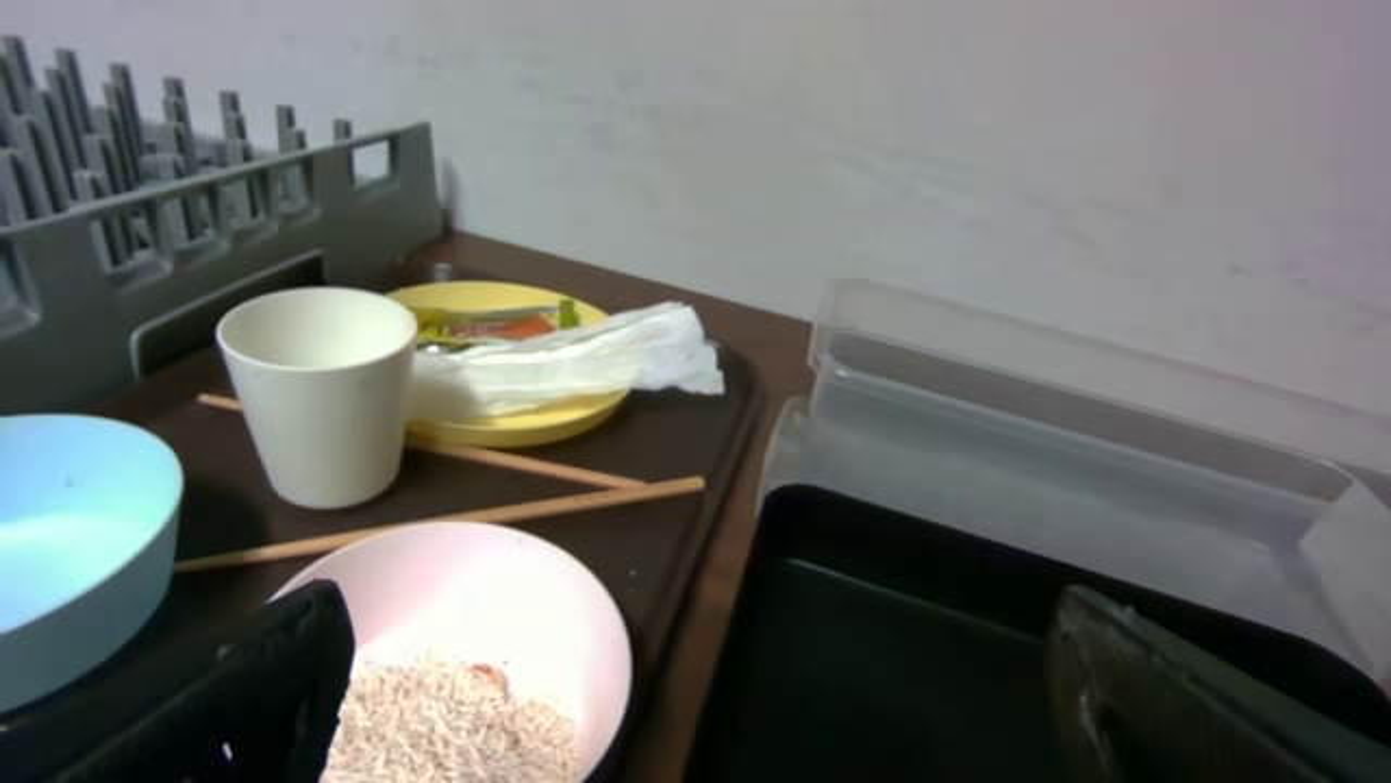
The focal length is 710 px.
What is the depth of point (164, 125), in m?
0.648
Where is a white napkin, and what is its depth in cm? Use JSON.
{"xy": [644, 351], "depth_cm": 44.8}
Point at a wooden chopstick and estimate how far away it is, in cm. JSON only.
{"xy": [659, 490], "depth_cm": 37.5}
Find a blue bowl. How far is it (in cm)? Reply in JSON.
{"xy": [90, 470], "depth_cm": 28.0}
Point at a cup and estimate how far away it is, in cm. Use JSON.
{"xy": [316, 344], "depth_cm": 32.8}
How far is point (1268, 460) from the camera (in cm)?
41.5
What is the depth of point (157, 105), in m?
0.663
